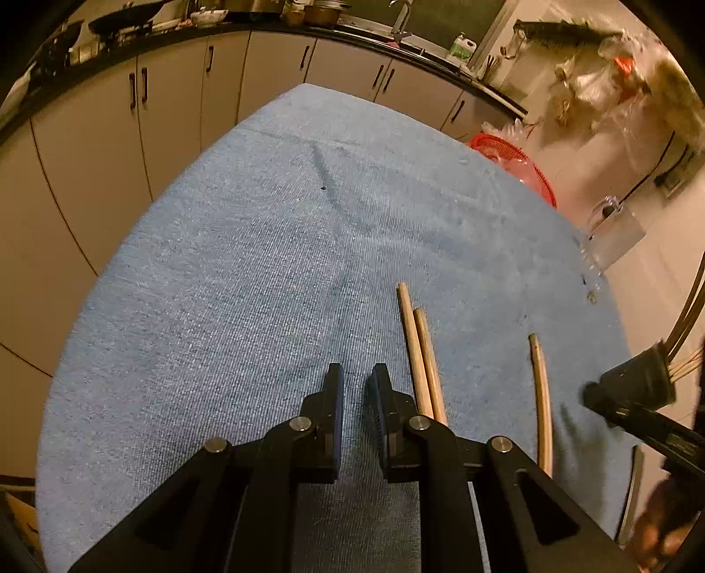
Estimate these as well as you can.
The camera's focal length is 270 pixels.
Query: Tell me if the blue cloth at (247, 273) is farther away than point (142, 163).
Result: no
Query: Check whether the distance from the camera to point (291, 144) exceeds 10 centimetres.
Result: yes
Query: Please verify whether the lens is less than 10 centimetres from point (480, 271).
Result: no
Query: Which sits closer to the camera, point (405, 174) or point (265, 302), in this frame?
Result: Closer: point (265, 302)
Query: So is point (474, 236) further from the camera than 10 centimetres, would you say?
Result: yes
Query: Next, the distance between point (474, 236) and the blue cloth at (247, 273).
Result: About 20 centimetres, straight-line.
